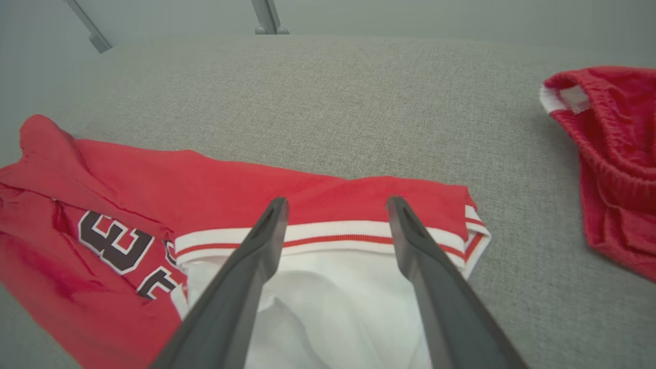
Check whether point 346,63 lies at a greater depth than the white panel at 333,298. Yes.
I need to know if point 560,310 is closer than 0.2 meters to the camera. Yes.
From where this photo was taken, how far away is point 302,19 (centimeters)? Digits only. 61.0
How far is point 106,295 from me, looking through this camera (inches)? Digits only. 5.9
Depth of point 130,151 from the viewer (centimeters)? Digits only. 20.5
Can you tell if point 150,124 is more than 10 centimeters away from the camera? Yes.
